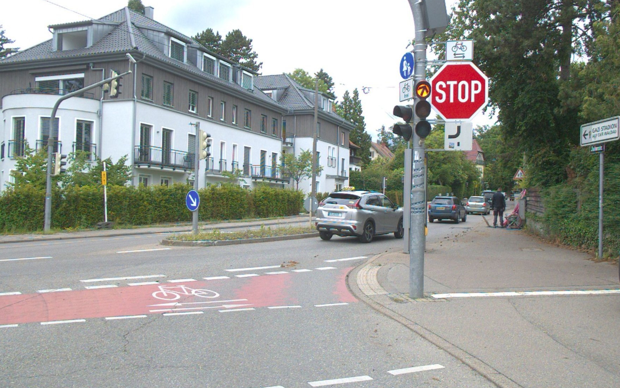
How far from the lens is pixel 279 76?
221 feet

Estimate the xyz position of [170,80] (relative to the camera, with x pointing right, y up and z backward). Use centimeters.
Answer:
(-935, 726, -3872)

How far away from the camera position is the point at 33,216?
25223 millimetres

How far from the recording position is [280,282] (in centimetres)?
1037

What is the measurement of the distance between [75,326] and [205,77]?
36.1 m

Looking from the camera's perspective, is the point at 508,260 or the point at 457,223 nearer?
the point at 508,260

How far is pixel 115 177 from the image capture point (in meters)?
32.8

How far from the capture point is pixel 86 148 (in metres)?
35.7

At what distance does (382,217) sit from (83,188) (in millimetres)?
15019

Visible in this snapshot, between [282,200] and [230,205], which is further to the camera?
[282,200]

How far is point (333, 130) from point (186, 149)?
1071 inches

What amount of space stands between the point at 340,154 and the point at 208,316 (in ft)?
198

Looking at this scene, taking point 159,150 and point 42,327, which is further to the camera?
point 159,150

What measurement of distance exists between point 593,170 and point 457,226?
15047 mm

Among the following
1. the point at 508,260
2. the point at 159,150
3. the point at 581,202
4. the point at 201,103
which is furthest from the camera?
the point at 201,103

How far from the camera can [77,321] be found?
695 centimetres

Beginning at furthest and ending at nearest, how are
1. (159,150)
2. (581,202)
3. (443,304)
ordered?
1. (159,150)
2. (581,202)
3. (443,304)

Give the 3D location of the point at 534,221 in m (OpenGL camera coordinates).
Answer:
(9.00, -1.04, -22.78)

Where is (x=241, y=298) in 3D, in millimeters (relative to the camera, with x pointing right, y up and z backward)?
(-1030, -1502, -8677)

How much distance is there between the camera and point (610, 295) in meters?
8.97

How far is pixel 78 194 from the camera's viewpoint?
2664 centimetres

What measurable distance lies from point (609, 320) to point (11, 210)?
78.8 feet

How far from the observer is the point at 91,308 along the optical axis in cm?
773
